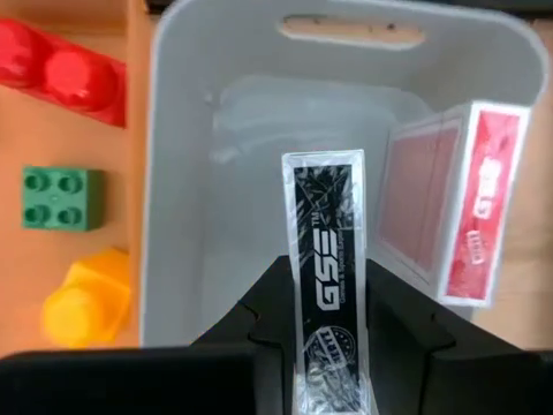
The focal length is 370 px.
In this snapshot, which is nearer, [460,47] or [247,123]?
[460,47]

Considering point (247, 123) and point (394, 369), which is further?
point (247, 123)

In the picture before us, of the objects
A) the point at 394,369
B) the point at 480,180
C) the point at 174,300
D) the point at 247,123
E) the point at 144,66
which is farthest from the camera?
the point at 247,123

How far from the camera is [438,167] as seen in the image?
13.7 cm

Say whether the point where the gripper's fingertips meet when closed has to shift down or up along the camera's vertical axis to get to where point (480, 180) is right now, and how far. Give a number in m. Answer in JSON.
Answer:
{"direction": "up", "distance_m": 0.028}

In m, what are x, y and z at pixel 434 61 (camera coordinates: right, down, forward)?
(0.069, -0.063, 0.158)

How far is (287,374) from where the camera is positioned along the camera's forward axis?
6.0cm

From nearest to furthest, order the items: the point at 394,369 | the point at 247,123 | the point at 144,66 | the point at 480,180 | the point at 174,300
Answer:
the point at 394,369
the point at 480,180
the point at 144,66
the point at 174,300
the point at 247,123

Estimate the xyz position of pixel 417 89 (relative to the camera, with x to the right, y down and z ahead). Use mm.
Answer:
(75, -63, 193)

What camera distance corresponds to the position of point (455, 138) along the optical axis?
0.126 metres

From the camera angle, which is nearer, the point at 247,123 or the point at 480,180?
the point at 480,180

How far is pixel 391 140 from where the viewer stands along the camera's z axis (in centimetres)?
20.1

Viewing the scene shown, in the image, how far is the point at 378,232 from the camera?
0.663 feet

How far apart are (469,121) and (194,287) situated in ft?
0.510

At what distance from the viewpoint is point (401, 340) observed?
6.7 centimetres

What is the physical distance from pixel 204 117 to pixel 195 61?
0.122ft

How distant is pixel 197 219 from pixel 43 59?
102 mm

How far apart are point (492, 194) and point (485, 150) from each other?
0.015m

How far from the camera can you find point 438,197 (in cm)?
13.3

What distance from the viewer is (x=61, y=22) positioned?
0.194m

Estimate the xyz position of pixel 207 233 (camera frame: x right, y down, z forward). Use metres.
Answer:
(-0.038, 0.015, 0.211)

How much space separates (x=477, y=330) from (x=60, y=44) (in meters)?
0.208

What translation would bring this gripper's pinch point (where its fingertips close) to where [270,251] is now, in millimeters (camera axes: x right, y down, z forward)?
(-19, 6, 103)

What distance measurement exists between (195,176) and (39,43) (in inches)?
3.63

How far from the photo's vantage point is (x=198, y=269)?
209 millimetres

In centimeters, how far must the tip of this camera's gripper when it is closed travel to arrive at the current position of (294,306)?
3.0

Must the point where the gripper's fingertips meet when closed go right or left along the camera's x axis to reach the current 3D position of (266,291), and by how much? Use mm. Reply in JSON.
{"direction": "left", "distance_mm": 17}
